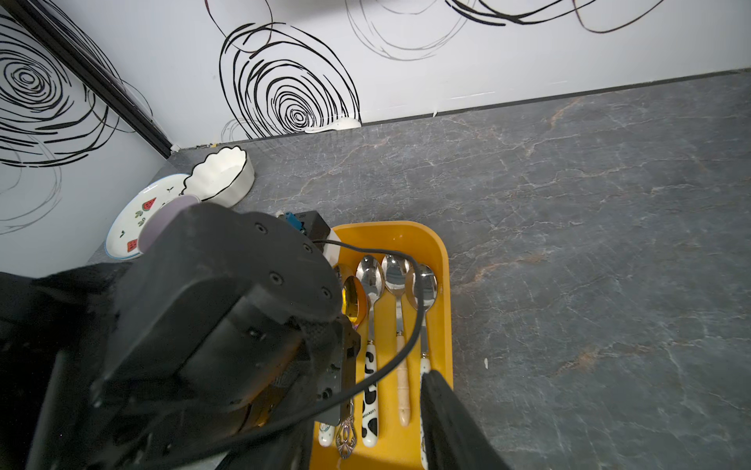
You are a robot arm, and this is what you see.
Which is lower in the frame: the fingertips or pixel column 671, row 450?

pixel column 671, row 450

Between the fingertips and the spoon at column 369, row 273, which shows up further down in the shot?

the fingertips

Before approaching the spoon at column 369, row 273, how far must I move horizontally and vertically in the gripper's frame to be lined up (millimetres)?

1 left and 94 down

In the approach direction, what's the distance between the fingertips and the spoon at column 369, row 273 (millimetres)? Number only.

204

